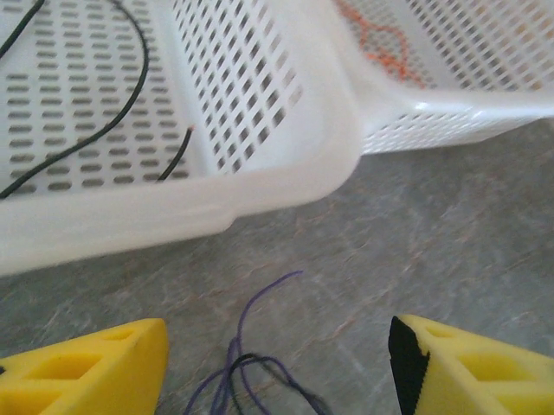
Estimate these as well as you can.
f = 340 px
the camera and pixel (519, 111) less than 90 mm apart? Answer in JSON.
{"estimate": false}
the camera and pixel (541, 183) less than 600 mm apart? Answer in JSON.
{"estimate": true}
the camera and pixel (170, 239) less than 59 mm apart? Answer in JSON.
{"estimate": false}
